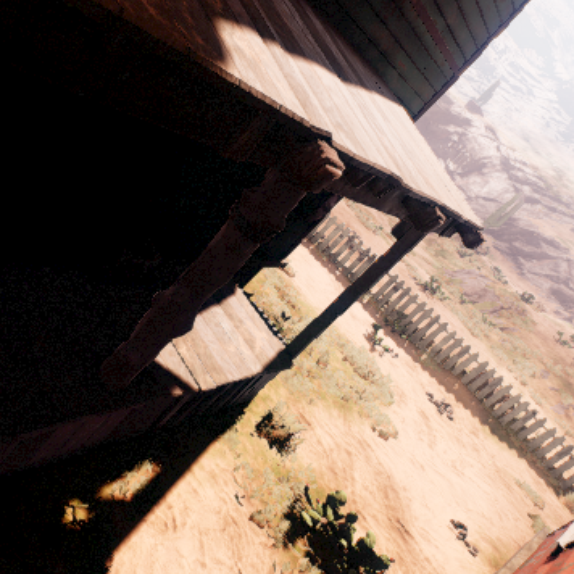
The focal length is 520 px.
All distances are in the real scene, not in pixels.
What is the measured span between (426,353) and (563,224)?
46070 mm

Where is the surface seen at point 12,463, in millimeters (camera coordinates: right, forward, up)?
(-2095, 3813, -1328)

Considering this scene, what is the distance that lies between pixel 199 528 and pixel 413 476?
4939mm

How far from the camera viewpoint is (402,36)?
19.9 feet

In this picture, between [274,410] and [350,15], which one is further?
[274,410]

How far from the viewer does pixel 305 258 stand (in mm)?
13465

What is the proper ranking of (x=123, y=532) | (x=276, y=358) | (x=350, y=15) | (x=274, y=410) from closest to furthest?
(x=123, y=532)
(x=350, y=15)
(x=276, y=358)
(x=274, y=410)

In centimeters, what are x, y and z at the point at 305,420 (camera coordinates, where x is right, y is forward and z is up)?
(21, 784, -190)

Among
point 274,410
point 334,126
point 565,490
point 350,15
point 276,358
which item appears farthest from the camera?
point 565,490

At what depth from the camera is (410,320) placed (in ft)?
47.1

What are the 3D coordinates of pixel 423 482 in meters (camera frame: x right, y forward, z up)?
(2.15, 9.16, -3.16)

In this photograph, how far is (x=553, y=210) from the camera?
55.1 meters

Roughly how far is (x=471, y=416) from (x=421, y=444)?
3384 mm

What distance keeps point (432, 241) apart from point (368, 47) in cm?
2673

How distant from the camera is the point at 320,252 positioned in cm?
1468

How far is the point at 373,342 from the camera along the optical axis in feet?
40.3

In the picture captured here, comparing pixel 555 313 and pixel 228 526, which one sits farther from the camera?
pixel 555 313

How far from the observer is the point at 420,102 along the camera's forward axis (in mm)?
7741

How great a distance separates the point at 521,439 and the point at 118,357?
482 inches

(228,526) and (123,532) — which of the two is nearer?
(123,532)

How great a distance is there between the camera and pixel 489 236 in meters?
47.0

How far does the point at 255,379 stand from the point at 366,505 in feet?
8.47

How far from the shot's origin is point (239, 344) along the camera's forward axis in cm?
611
